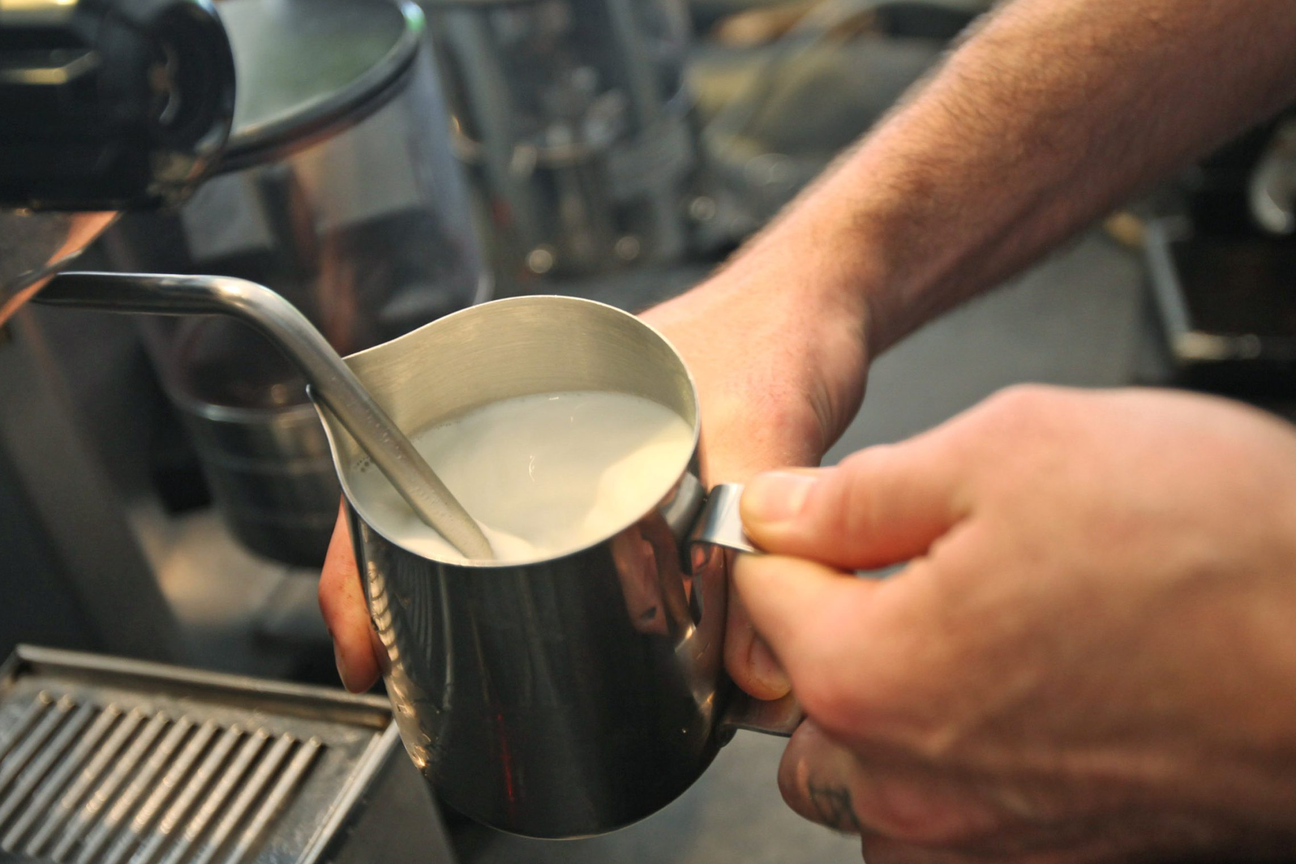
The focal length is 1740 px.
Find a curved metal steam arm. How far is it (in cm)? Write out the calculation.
Position in the image: (304, 355)
Endpoints: (65, 273), (490, 551)
Span in the image = √((490 - 65)² + (551 - 273)²) = 508 px
Actual span ≈ 11.8 cm
Depth = focal length × actual span / span in the image = 1740 × 11.8 / 508 = 40.4 cm
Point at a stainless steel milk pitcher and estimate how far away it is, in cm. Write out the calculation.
Position in the image: (562, 627)
Endpoints: (501, 300), (596, 831)
Span in the image = √((596 - 501)² + (831 - 300)²) = 539 px
Actual span ≈ 12.6 cm
Depth = focal length × actual span / span in the image = 1740 × 12.6 / 539 = 40.7 cm
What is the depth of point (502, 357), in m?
0.45
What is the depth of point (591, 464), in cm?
44.1
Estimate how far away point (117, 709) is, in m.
0.55
